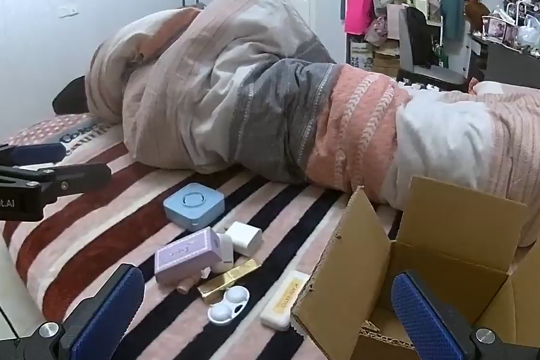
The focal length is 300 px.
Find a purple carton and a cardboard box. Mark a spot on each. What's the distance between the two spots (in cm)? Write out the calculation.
Purple carton: at (181, 259), depth ≈ 33.5 cm
Cardboard box: at (458, 237), depth ≈ 23.5 cm
Difference in the image plane ≈ 28.6 cm
Depth difference = 33.5 - 23.5 = 10.0 cm
Total distance = sqrt(difference in the image plane^2 + depth difference^2) = sqrt(28.6^2 + 10.0^2) = 30.3 cm
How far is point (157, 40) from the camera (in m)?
0.59
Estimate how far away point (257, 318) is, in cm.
32.1
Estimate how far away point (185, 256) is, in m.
0.34
